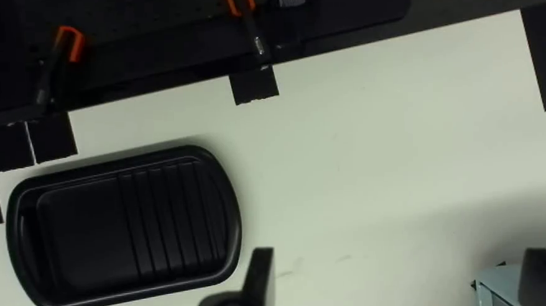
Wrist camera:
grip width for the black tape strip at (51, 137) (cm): 4.8
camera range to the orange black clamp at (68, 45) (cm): 52.0
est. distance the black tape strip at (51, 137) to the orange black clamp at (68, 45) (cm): 10.7
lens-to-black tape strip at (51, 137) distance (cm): 51.9
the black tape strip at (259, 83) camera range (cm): 50.4
